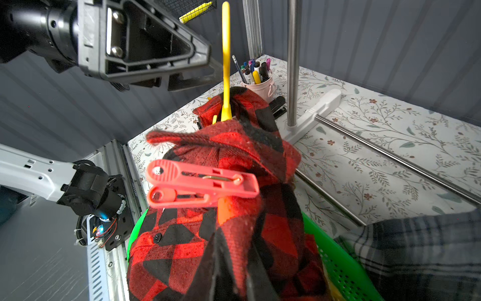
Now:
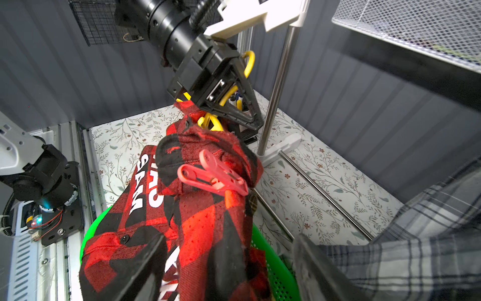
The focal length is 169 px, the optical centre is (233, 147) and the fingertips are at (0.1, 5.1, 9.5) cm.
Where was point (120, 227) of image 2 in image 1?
[155, 226]
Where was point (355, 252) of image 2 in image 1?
[453, 224]
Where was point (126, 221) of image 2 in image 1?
[159, 219]
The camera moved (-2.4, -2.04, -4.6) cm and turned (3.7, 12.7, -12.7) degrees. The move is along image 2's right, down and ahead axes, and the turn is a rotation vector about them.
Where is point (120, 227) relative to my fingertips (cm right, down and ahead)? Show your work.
In image 1: (155, 226)
Lens distortion: small
Without the rotation = (155, 226) rotated by (-3.7, -12.7, 12.7) degrees = (79, 226)
Shift in x = 79 - 120 = -41 px
Pixels from centre = 79 - 233 = -154 px
Depth = (focal length × move right - pixels from centre × move ahead) / shift = (169 × (-2.4) - (-154) × (-4.6)) / (-41) = (-405.6 - 708.4) / (-41) = -1114 / (-41) = 27.2 cm
Right of the camera ≈ -18.1 cm
Down from the camera ≈ 11.9 cm
Offset = (right, down, depth) - fingertips = (-18.1, 11.9, 27.2) - (0.1, 5.1, 9.5) = (-18.2, 6.8, 17.7) cm
Would the fingertips close on that exact spot? no
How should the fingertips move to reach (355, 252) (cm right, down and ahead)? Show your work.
In image 1: (453, 224)
Lens distortion: small
Without the rotation = (453, 224) rotated by (-3.7, -12.7, 12.7) degrees = (361, 256)
Shift in x = 361 - 355 = 6 px, too small to triangulate
Depth ≈ 20.6 cm
Right of the camera ≈ 15.0 cm
Down from the camera ≈ 11.9 cm
Offset = (right, down, depth) - fingertips = (15.0, 11.9, 20.6) - (0.1, 5.1, 9.5) = (14.9, 6.8, 11.1) cm
Would the fingertips close on that exact spot? no
